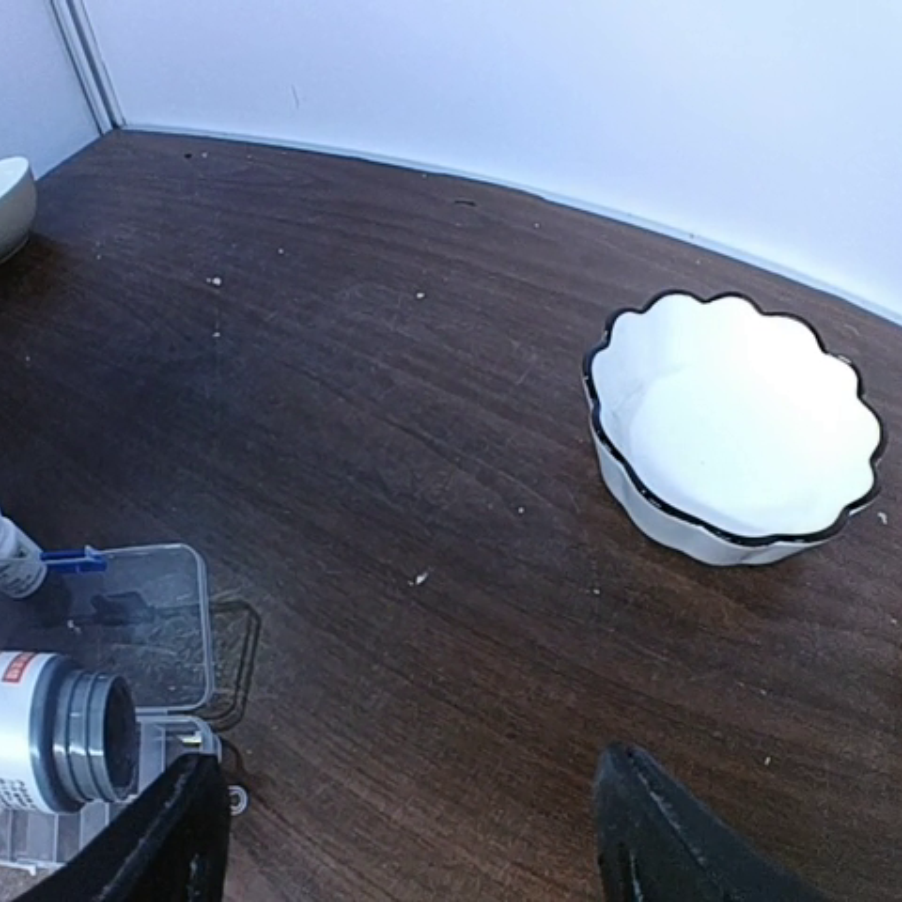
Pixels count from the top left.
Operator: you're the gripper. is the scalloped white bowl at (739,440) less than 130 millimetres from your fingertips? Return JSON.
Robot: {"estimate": false}
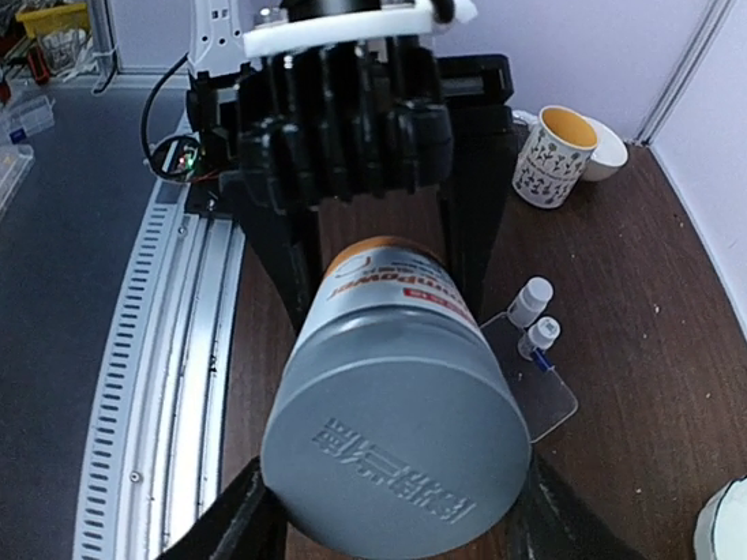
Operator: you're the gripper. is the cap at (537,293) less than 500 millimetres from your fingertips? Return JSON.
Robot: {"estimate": true}
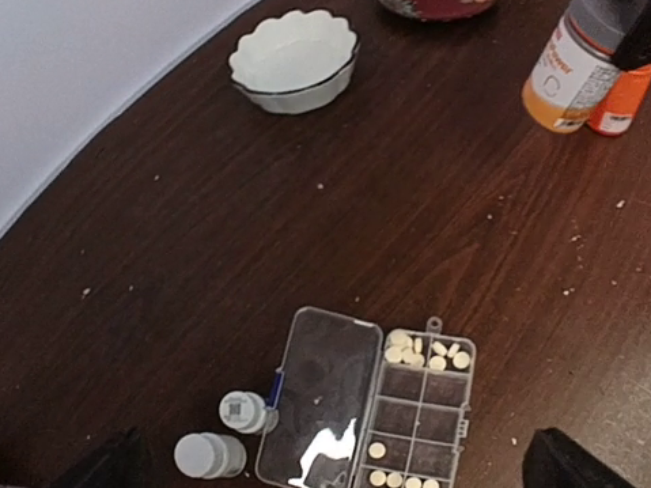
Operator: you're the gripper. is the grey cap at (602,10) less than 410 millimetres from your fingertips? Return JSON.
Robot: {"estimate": true}
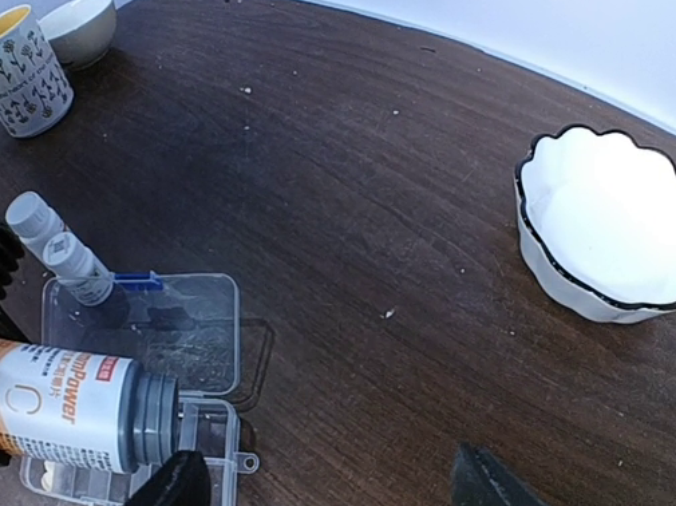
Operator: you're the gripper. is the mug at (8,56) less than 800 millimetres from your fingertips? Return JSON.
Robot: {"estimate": true}
